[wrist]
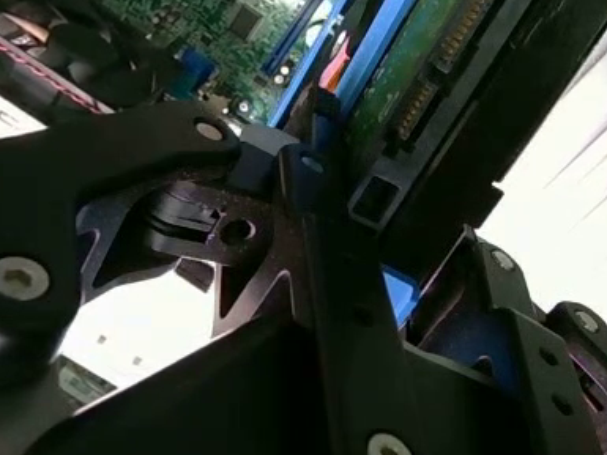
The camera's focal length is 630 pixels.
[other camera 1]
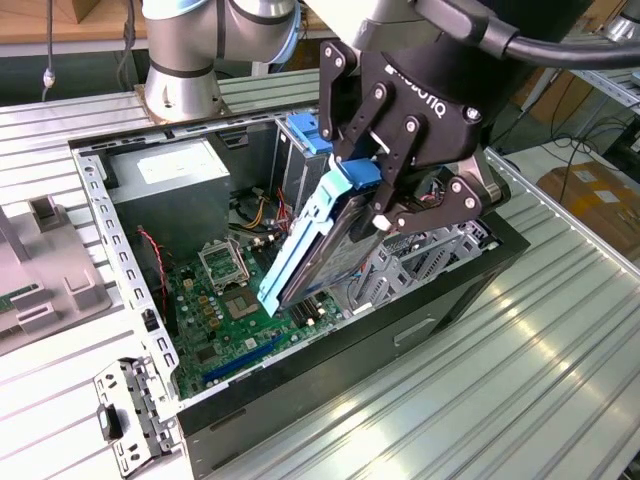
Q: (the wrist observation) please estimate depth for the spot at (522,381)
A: 8.9 centimeters.
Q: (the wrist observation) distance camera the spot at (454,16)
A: 11.2 centimeters.
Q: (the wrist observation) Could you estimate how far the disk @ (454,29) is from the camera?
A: 11.2 centimeters.
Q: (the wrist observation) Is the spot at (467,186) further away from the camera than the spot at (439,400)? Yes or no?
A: Yes.
